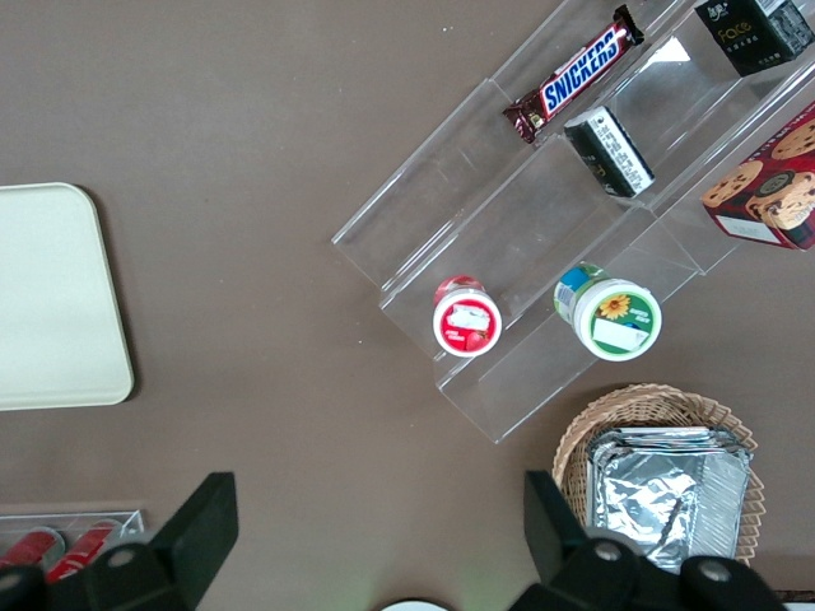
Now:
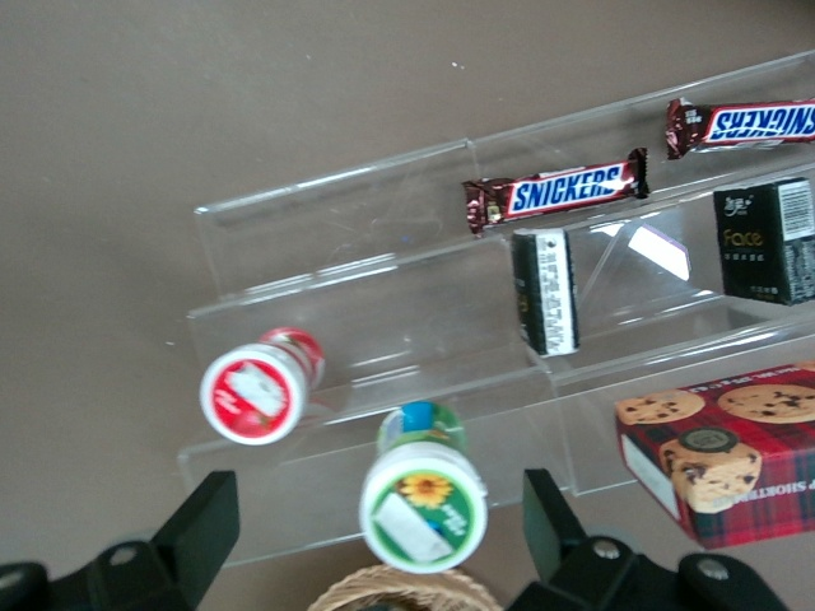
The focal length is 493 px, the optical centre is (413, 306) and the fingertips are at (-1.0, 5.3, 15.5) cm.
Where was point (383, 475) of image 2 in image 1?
[586, 312]
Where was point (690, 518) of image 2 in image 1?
[786, 236]
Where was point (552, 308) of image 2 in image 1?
[623, 162]
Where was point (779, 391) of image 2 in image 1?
[812, 124]
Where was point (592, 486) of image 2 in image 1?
[713, 263]
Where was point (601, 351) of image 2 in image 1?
[670, 172]
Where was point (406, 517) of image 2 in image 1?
[612, 328]
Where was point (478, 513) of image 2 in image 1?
[652, 303]
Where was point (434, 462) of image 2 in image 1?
[611, 288]
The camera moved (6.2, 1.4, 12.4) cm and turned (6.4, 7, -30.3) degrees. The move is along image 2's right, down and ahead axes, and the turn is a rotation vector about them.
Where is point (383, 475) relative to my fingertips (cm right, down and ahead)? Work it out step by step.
Match in image 1: (586, 312)
Lens distortion: small
Corrected for the turn = (586, 312) rotated by (-6.4, -7, 30.3) degrees = (486, 434)
Disparity in x = 486 − 383 = 103 px
Pixels from centre = 486 − 413 = 73 px
Depth = (focal length × move right − pixels from centre × move ahead) / disparity = (493 × 6.2 − 73 × 12.4) / 103 = (3056.6 − 905.2) / 103 = 2151.4 / 103 = 20.9 cm
Right of the camera = (x − centre x) × depth / focal length = (383 − 413) × 20.9 / 493 = -1.3 cm
Down from the camera = (y − centre y) × depth / focal length = (475 − 306) × 20.9 / 493 = 7.2 cm
Offset = (right, down, depth) − fingertips = (-1.3, 7.2, 20.9) − (-1.0, 5.3, 15.5) = (-0.3, 1.9, 5.4) cm
Would the fingertips close on that exact spot? no
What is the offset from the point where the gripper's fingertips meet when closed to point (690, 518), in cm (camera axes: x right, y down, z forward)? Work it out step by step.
Match in image 1: (786, 236)
Lens distortion: small
Corrected for the turn = (786, 236) rotated by (-6.4, -7, 30.3) degrees = (677, 461)
Disparity in y = 461 − 518 = -57 px
Pixels from centre = 461 − 306 = 155 px
Depth = (focal length × move down − pixels from centre × move ahead) / disparity = (493 × 1.4 − 155 × 12.4) / (-57) = (690.2 − 1922) / (-57) = -1231.8 / (-57) = 21.6 cm
Right of the camera ≈ 12.3 cm
Down from the camera ≈ 9.5 cm
Offset = (right, down, depth) − fingertips = (12.3, 9.5, 21.6) − (-1.0, 5.3, 15.5) = (13.3, 4.2, 6.1) cm
Would the fingertips close on that exact spot? no
